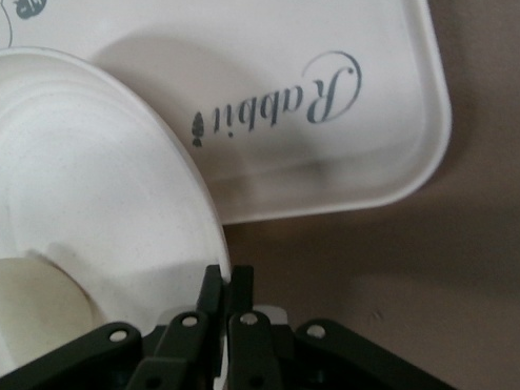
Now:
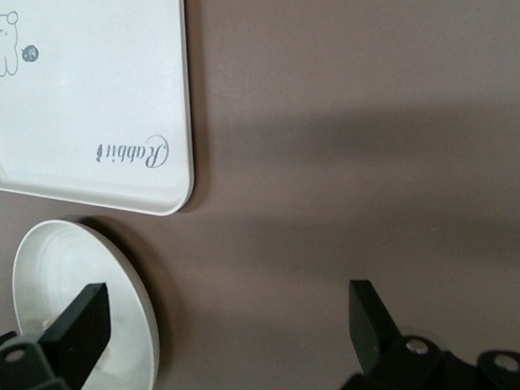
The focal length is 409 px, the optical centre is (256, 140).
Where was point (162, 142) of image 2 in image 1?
[343, 62]
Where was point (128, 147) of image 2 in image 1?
[262, 98]
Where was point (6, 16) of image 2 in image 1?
out of view
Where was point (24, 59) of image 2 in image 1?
[22, 16]
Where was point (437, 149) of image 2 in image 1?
out of view
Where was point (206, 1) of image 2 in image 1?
out of view
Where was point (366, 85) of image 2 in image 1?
out of view
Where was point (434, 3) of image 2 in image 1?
out of view
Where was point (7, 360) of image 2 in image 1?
on the gripper
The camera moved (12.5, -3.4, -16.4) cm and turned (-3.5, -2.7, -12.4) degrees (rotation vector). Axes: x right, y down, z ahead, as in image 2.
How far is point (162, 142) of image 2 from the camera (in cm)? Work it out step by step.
In image 1: (343, 62)
Lens distortion: small
Without the rotation = (343, 62) rotated by (3.5, 2.7, 12.4) degrees = (382, 58)
Parallax in x = 382 - 162 = 220 px
Pixels from centre = 382 - 256 = 126 px
Depth = (focal length * move right - pixels from centre * move ahead) / parallax = (409 * 12.5 - 126 * (-16.4)) / 220 = (5112.5 - (-2066.4)) / 220 = 7178.9 / 220 = 32.6 cm
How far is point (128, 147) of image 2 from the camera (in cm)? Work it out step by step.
In image 1: (262, 98)
Lens distortion: small
Without the rotation = (262, 98) rotated by (3.5, 2.7, 12.4) degrees = (293, 77)
Parallax in x = 293 - 128 = 165 px
Pixels from centre = 293 - 256 = 37 px
Depth = (focal length * move right - pixels from centre * move ahead) / parallax = (409 * 12.5 - 37 * (-16.4)) / 165 = (5112.5 - (-606.8)) / 165 = 5719.3 / 165 = 34.7 cm
